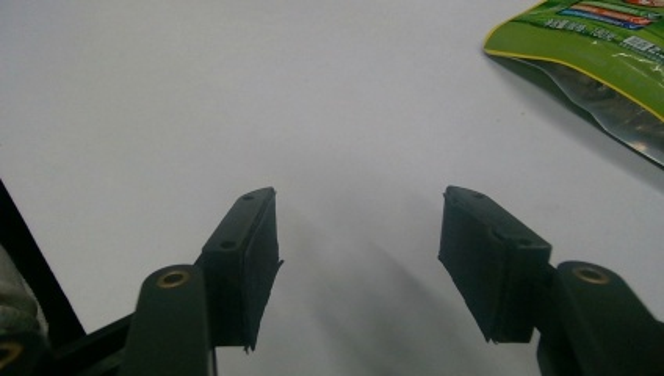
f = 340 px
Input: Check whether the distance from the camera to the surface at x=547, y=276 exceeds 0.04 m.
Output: yep
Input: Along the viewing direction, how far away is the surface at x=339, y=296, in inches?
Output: 4.7 in
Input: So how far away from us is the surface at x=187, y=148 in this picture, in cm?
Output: 16.2 cm
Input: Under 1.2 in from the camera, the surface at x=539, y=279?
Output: nope
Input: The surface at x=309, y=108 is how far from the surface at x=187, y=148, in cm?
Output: 6.2 cm
